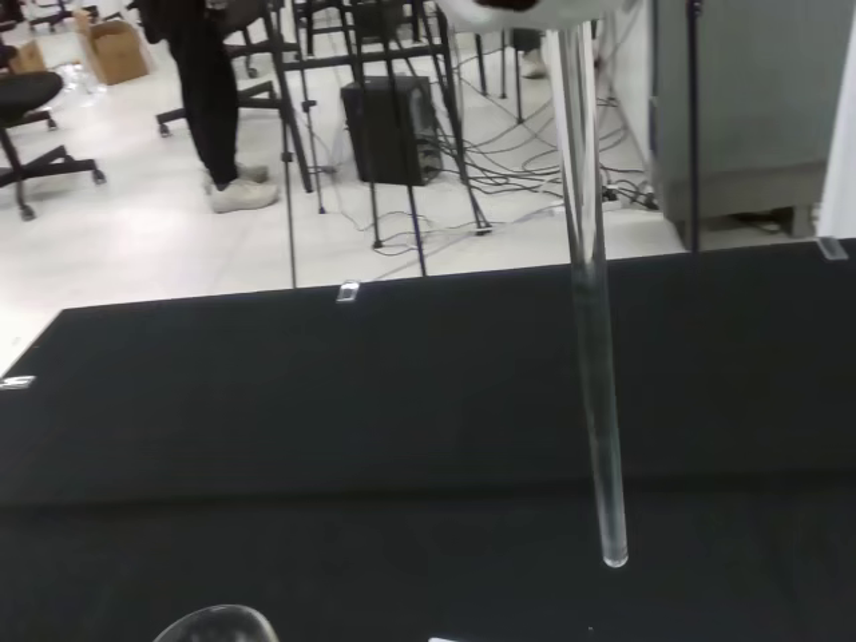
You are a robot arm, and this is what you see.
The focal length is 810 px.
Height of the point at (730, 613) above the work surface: 0.0 cm
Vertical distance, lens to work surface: 42.0 cm
